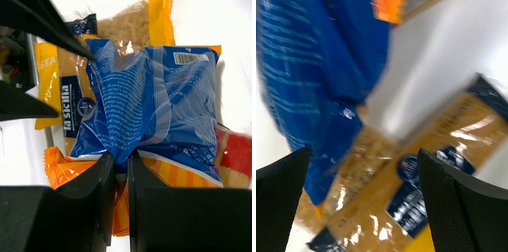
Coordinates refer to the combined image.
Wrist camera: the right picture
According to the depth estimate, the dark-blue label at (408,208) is 22cm from the camera.
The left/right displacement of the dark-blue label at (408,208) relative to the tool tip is 5cm to the right.
